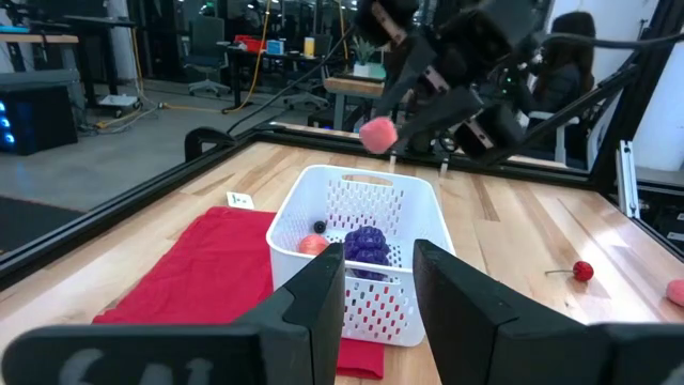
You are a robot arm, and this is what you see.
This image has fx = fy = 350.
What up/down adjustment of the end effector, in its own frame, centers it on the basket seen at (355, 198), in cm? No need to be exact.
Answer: down: 10 cm
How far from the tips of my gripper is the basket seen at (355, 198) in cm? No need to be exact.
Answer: 35 cm
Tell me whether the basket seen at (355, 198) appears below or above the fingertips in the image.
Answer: above
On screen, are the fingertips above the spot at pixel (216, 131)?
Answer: no
